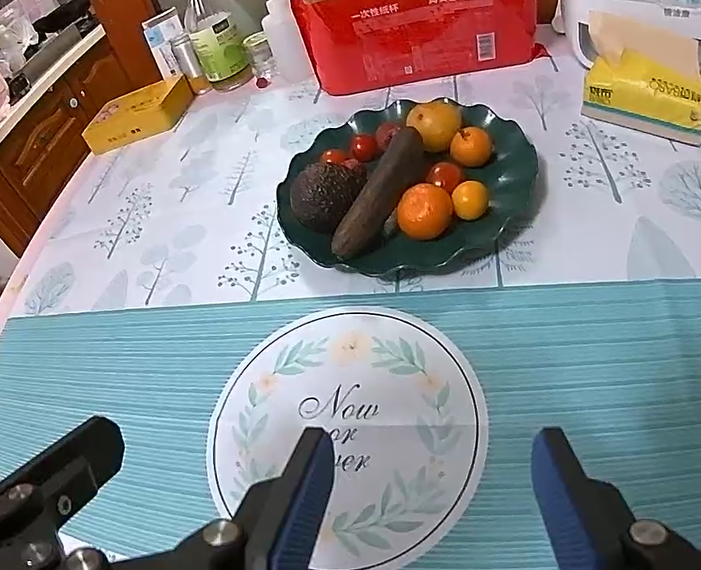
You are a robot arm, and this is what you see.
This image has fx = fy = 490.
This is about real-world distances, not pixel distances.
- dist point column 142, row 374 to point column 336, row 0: 43 cm.
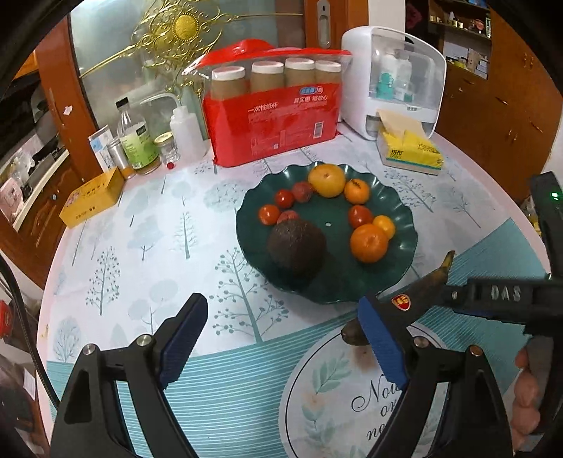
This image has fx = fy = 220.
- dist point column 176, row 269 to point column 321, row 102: 38 cm.
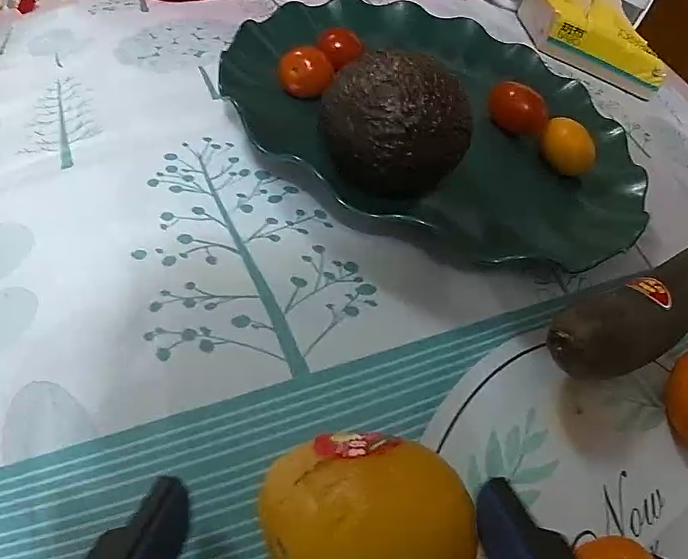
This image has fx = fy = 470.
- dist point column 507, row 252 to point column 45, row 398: 17 cm.
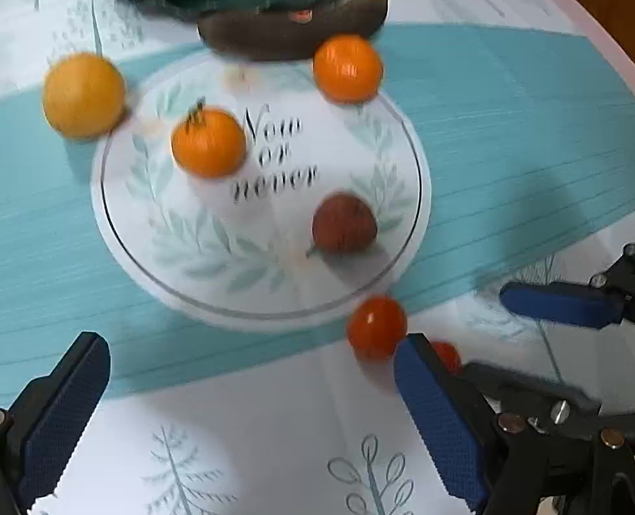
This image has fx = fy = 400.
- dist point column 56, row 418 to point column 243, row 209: 15 cm.
